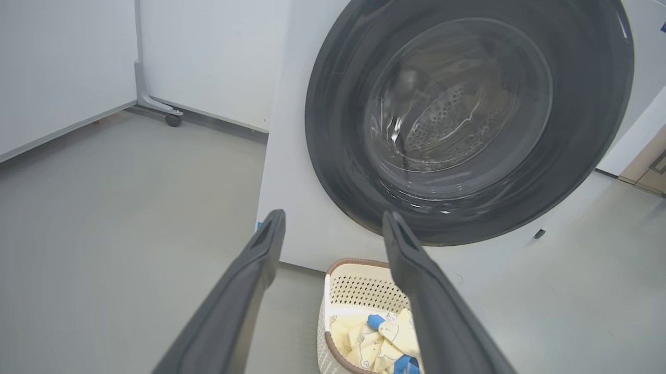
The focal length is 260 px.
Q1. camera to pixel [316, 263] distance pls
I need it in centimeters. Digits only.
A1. 61.9

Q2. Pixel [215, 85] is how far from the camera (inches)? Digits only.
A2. 41.7

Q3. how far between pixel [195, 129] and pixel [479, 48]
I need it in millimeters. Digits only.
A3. 1119

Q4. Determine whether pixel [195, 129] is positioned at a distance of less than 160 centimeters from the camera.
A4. yes

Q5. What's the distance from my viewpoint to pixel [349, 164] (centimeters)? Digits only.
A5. 45.1

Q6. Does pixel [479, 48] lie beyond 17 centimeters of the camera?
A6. yes

